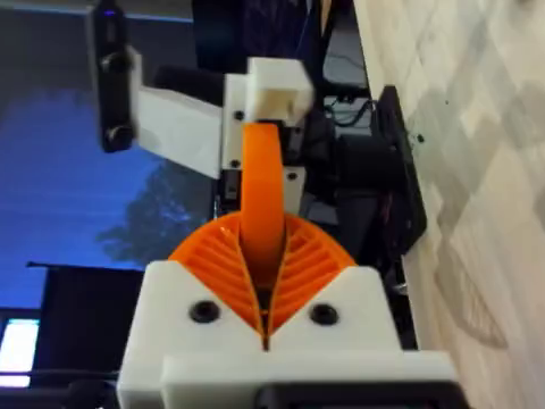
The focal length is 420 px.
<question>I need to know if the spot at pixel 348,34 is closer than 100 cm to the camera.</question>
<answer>no</answer>
